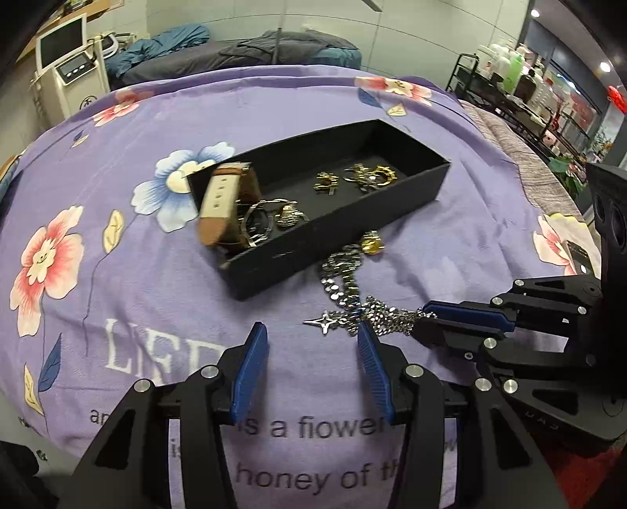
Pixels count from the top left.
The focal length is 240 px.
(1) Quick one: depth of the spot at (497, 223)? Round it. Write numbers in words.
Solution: eighteen centimetres
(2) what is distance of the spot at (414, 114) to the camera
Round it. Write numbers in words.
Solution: thirty-one centimetres
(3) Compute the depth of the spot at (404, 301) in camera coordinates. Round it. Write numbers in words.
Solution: fifteen centimetres
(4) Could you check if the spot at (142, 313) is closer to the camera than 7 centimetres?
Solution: no
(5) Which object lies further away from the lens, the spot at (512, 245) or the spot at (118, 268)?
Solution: the spot at (512, 245)
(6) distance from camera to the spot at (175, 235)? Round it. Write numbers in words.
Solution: seventeen centimetres
